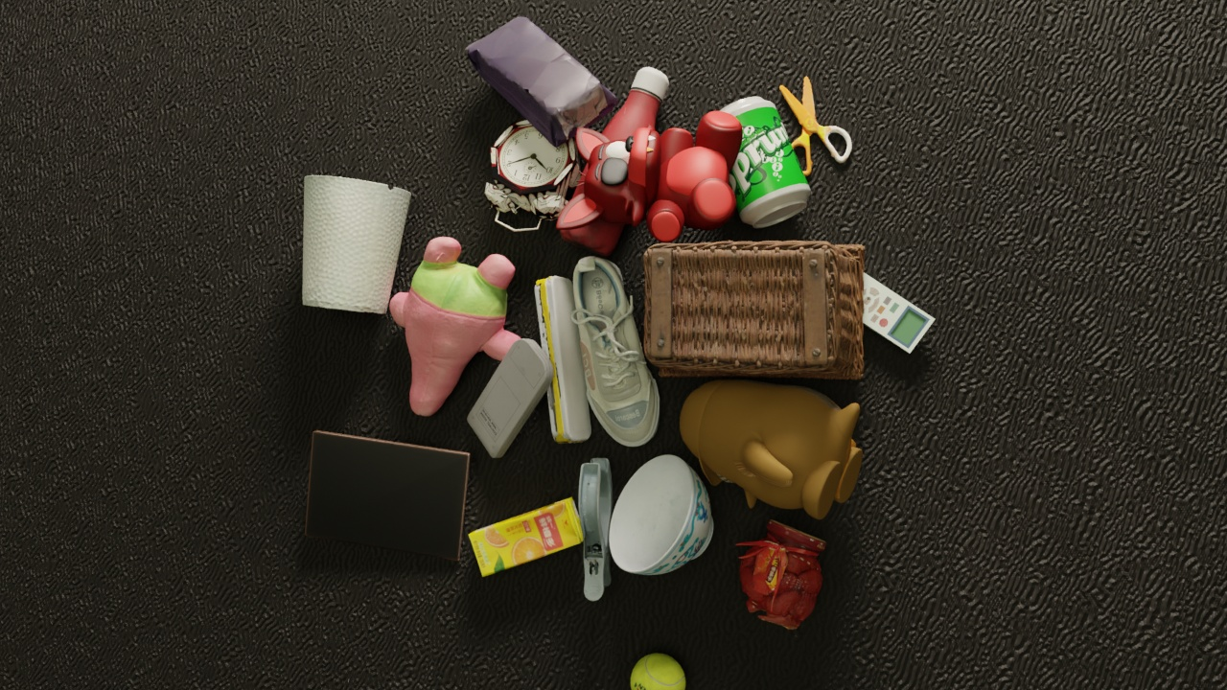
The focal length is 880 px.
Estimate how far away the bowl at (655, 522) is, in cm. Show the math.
Opposite edges: (662, 454), (662, 574)
Physical size across the view ≈ 14.1 cm
Size in pixels = 574 - 454 = 120 px
Distance = focal length · physical size / size in pixels = 880 · 14.1 / 120 = 103.4 cm
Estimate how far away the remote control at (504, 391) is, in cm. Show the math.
Opposite edges: (543, 349), (480, 442)
Physical size across the view ≈ 14.0 cm
Size in pixels = √((543 - 480)² + (442 - 349)²) = 112 px
Distance = focal length · physical size / size in pixels = 880 · 14.0 / 112 = 110.0 cm
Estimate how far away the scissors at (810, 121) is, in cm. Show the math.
Opposite edges: (807, 76), (840, 164)
Physical size across the view ≈ 11.6 cm
Size in pixels = √((840 - 807)² + (164 - 76)²) = 94 px
Distance = focal length · physical size / size in pixels = 880 · 11.6 / 94 = 108.6 cm
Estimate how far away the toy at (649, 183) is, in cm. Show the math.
Opposite edges: (556, 222), (735, 197)
Physical size across the view ≈ 20.5 cm
Size in pixels = √((735 - 556)² + (222 - 197)²) = 181 px
Distance = focal length · physical size / size in pixels = 880 · 20.5 / 181 = 99.7 cm
